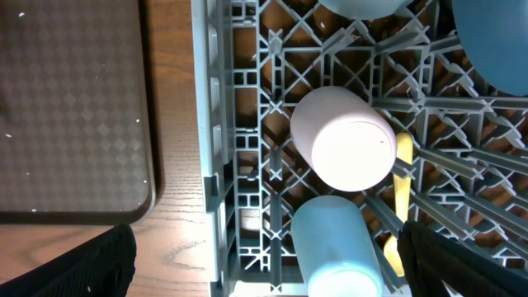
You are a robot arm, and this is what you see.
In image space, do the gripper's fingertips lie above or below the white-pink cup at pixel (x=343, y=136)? below
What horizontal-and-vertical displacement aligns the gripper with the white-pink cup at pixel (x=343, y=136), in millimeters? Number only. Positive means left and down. -53, -5
